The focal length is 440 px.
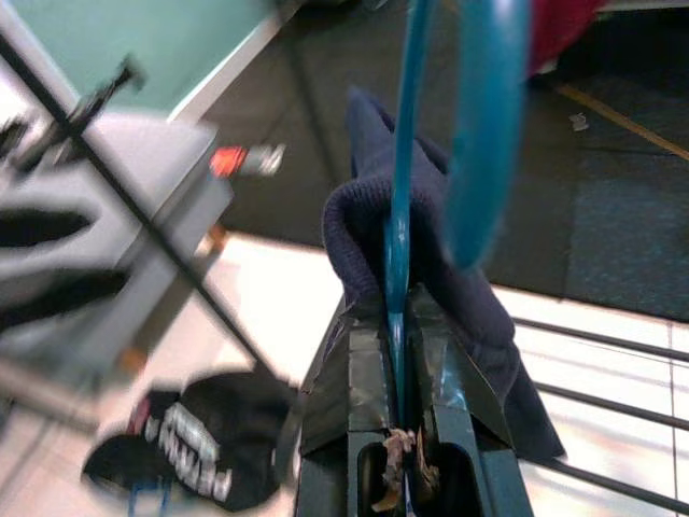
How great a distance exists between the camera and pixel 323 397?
2.76 inches

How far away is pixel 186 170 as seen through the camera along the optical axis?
0.803m

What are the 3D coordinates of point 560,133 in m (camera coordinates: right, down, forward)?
(0.514, -0.291, 1.023)

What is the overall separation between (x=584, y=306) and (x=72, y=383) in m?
1.049

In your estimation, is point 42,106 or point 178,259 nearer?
point 42,106

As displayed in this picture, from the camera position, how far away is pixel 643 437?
25.75 inches

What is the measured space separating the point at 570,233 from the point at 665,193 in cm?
21.6

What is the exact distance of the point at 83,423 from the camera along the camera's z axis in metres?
0.857

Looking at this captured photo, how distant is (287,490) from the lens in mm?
683

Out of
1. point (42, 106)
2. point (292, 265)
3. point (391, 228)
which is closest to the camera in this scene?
point (391, 228)

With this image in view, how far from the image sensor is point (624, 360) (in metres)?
0.720

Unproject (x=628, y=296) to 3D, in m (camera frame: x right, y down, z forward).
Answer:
(0.504, 0.074, 0.762)

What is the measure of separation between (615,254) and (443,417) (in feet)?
2.962

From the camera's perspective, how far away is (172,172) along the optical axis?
787 millimetres

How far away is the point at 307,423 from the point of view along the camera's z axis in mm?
68

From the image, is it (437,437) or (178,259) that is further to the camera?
(178,259)

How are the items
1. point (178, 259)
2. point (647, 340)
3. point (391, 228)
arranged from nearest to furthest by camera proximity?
point (391, 228)
point (178, 259)
point (647, 340)

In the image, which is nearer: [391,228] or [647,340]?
[391,228]

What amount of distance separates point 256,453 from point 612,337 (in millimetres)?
626

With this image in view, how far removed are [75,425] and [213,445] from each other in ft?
1.097

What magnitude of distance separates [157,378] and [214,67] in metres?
1.010

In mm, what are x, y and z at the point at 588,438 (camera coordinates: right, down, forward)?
(379, 287, 668)

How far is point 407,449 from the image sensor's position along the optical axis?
0.065 metres
